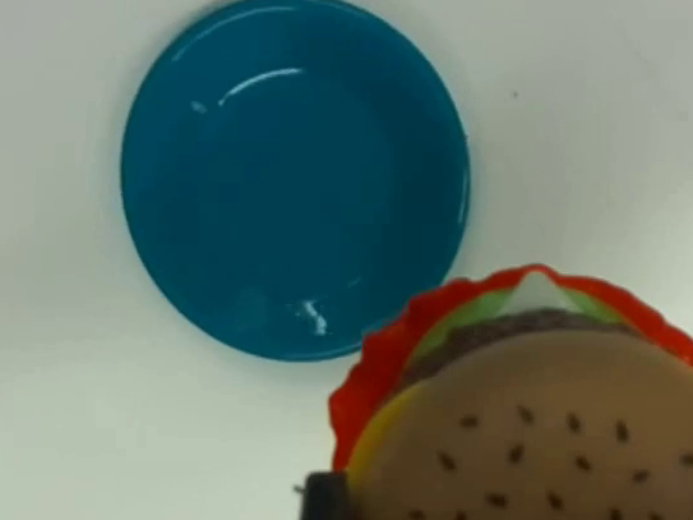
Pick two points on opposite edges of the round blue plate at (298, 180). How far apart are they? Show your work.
Actual span ≈ 9.9 cm
Opposite edges: (154, 283), (429, 61)
Span in the image = sqrt((429 - 154)^2 + (283 - 61)^2) = 353 px
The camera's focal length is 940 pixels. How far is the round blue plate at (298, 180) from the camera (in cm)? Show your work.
Distance from the camera = focal length * actual span / span in the image = 940 * 9.9 / 353 = 26.4 cm
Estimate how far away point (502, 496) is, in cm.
13.7
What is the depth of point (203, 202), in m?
0.267
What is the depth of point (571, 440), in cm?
13.5
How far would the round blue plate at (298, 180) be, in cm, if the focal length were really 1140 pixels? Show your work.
Distance from the camera = focal length * actual span / span in the image = 1140 * 9.9 / 353 = 32.0 cm
